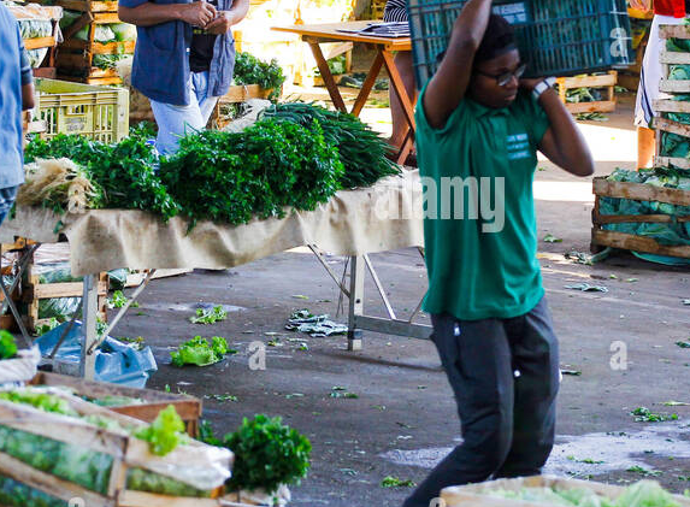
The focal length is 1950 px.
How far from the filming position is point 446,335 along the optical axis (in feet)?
21.0

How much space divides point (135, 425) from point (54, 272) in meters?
5.42

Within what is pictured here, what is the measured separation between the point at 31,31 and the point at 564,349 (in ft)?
13.8

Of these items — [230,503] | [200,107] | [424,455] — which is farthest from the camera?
[200,107]

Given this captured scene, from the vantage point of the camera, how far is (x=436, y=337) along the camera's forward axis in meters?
6.46

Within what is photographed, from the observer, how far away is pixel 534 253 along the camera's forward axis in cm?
641

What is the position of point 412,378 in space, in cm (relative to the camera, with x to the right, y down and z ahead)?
(35, 64, 1000)

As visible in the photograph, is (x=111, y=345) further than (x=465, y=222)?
Yes

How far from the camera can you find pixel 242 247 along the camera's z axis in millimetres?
9104

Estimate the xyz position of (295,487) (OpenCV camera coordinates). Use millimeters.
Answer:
(-201, 955, 7979)

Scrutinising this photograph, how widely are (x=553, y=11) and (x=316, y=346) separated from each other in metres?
4.47

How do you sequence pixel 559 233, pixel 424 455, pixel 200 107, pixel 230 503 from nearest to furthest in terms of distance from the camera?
pixel 230 503
pixel 424 455
pixel 200 107
pixel 559 233

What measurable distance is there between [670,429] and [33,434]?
482cm

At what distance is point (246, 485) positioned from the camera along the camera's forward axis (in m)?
5.91

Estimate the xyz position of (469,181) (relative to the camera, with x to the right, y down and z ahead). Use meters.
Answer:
(0.40, -0.23, 6.28)

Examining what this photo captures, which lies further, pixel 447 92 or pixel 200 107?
pixel 200 107

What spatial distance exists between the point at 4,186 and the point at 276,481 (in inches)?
99.4

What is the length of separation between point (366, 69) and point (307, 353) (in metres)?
9.35

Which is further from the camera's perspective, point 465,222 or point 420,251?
point 420,251

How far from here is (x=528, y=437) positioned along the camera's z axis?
6.54 m

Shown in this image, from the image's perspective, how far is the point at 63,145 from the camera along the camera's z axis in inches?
363

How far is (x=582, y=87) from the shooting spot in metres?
18.6

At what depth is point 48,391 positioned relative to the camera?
5.12 meters
